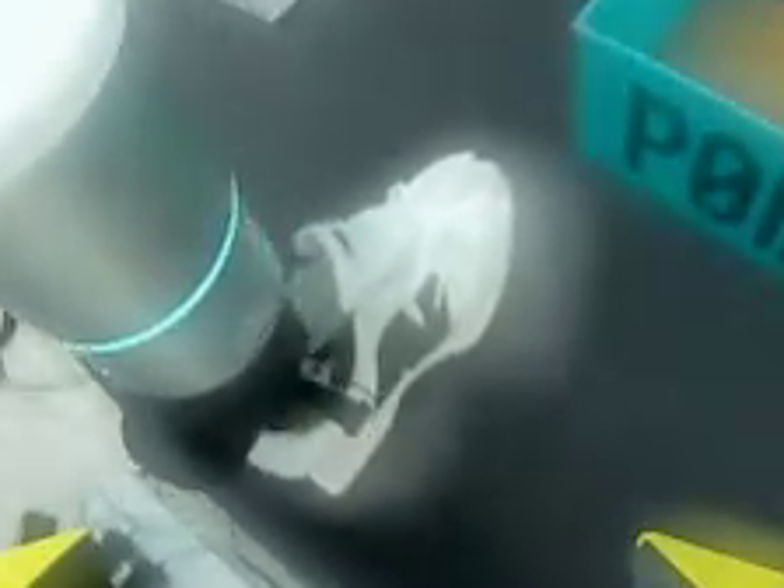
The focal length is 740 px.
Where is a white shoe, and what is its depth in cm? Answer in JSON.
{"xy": [418, 260], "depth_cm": 49.7}
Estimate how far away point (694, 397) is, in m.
0.501
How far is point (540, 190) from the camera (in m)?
0.599
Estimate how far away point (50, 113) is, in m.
0.160
